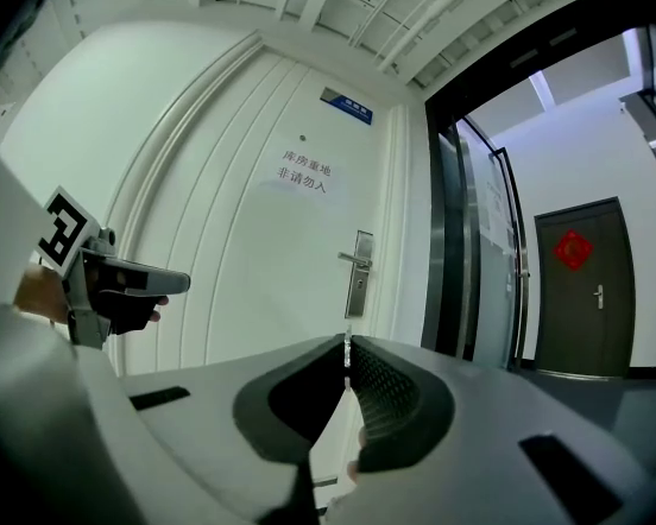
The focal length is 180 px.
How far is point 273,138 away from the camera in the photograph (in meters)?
0.565

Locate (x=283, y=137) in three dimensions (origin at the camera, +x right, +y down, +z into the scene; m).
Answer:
(-0.175, -0.461, 0.577)

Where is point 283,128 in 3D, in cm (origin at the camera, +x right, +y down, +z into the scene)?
(-18.1, -50.3, 57.9)

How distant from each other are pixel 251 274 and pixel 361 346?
1.613 ft

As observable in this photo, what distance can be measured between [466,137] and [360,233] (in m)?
1.008

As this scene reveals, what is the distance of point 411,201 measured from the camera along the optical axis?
2.387ft

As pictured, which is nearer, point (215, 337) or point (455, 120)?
point (215, 337)

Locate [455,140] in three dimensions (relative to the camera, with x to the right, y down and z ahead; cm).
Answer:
(71.0, -69.2, 73.6)

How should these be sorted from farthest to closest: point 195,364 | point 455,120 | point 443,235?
1. point 455,120
2. point 443,235
3. point 195,364

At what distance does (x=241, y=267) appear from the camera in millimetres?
512

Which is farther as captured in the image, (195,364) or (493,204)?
(493,204)

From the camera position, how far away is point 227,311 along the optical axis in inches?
19.17

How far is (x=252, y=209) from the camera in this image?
0.532m

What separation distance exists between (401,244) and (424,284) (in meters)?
0.225

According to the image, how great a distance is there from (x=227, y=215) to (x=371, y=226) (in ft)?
1.660

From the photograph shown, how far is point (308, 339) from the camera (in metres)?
0.560

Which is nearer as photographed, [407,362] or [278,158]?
[407,362]

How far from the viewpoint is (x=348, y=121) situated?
2.250ft

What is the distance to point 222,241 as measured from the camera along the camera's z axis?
49.6cm

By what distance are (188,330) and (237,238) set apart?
1.003 feet

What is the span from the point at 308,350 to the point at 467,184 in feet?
3.258

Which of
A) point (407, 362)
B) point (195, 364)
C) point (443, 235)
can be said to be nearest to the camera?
point (407, 362)

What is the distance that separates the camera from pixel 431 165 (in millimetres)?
815
